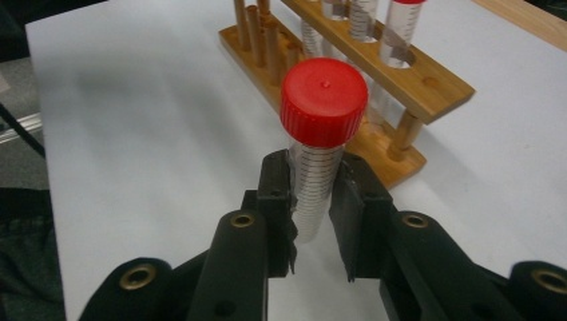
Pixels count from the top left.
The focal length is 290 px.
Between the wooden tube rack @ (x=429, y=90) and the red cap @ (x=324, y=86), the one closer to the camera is the red cap.
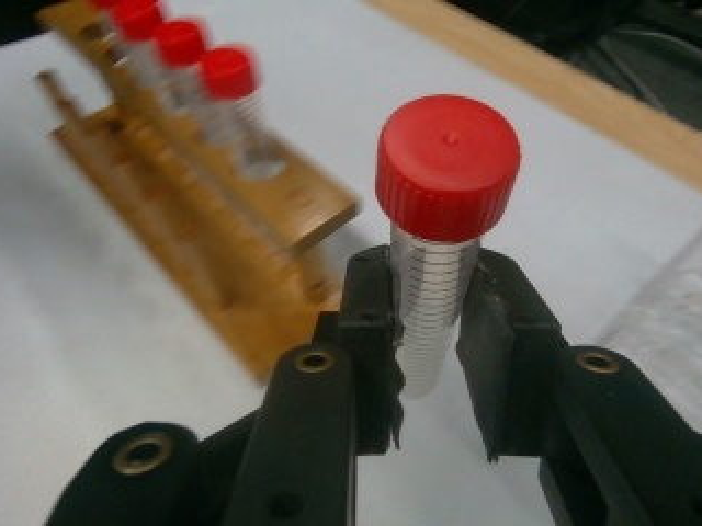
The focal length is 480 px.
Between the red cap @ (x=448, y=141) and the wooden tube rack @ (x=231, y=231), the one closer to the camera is the red cap.
